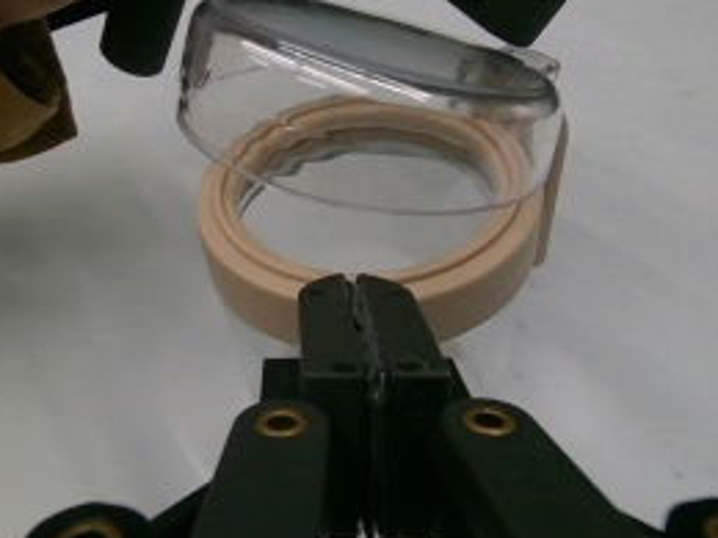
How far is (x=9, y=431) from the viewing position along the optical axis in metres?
0.196

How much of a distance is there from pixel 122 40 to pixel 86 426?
0.134m

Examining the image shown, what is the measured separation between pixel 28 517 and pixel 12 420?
0.039 metres

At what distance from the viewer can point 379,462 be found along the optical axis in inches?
3.07

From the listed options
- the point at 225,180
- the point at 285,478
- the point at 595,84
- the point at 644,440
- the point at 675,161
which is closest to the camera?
the point at 285,478

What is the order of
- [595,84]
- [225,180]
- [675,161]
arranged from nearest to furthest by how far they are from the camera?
[225,180], [675,161], [595,84]

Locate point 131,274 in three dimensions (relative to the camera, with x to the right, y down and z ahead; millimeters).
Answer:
(-97, 2, 248)

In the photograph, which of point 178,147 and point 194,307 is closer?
point 194,307

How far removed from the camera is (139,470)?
186 millimetres

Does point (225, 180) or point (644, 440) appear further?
point (644, 440)

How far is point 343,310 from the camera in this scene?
96 mm

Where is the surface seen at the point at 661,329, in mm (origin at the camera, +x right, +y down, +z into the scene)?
(106, 22, 222)

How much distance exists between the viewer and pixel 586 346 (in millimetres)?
217

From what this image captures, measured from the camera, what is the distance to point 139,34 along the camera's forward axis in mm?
199

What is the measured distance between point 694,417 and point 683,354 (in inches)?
0.98

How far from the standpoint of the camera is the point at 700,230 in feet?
0.841

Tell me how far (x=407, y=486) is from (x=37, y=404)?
0.177 meters

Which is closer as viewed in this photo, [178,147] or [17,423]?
[17,423]

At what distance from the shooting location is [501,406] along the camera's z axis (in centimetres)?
7.4

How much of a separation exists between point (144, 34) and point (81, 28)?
27.7 centimetres

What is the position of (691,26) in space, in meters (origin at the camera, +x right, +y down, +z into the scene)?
(0.197, -0.145, 0.381)

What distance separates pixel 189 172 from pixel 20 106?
0.335ft

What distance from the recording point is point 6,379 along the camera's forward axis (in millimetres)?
211
